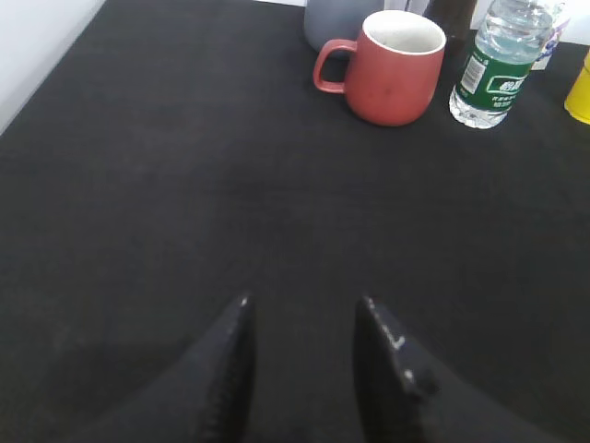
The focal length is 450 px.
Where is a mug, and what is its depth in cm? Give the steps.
Position in the image: (388, 88)
Edge pixels: (324, 45), (436, 82)
Apparent size = √((436 - 324)² + (82 - 45)²) = 118 px
Actual size ≈ 11.2 cm
Depth = focal length × actual size / apparent size = 450 × 11.2 / 118 = 42.7 cm
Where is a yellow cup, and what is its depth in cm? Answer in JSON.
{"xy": [578, 99], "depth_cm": 48.7}
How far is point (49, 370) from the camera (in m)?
0.273
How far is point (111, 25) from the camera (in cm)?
53.6
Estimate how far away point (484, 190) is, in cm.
40.7
